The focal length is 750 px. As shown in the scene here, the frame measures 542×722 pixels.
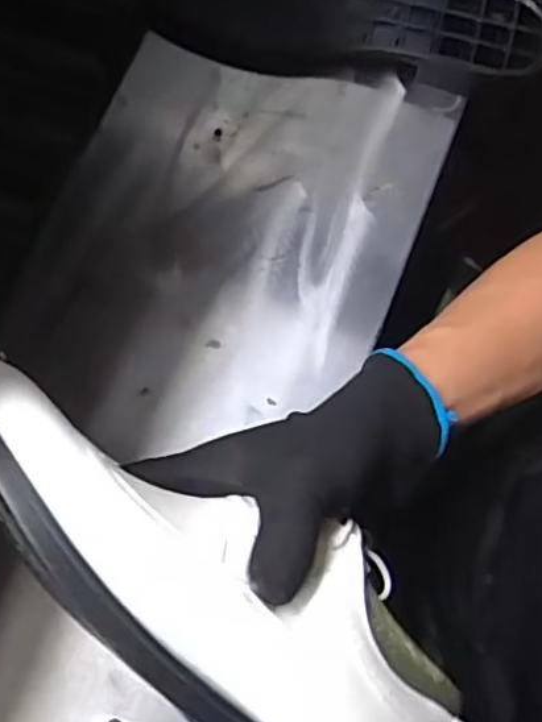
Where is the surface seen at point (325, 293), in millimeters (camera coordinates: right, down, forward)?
(35, -45, 515)

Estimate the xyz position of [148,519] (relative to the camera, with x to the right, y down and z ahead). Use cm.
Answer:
(-5.2, 6.6, 30.7)

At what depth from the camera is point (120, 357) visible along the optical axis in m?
0.483

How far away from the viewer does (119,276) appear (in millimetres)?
498

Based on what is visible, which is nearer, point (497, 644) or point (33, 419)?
point (33, 419)

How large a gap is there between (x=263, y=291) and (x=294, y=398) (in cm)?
7.6

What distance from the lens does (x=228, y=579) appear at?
311mm

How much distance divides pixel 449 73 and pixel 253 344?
240 millimetres

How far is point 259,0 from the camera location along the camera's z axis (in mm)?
545

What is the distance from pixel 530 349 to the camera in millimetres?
429

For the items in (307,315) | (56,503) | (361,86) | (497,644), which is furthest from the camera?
(361,86)

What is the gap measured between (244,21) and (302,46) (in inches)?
1.76

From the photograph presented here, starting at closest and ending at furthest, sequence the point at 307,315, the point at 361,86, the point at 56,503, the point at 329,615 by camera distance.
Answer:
1. the point at 56,503
2. the point at 329,615
3. the point at 307,315
4. the point at 361,86

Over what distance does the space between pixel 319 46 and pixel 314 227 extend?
0.133m

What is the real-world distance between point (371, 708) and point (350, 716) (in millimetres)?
11

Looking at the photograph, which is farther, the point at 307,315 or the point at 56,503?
the point at 307,315

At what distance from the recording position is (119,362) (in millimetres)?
482

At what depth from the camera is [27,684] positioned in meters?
0.428

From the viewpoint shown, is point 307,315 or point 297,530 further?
point 307,315

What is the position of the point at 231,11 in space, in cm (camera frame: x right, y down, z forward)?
(-3.0, -24.7, 54.4)

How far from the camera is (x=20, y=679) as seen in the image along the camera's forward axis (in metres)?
0.429

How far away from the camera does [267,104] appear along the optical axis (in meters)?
0.541

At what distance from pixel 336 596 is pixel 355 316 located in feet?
0.728
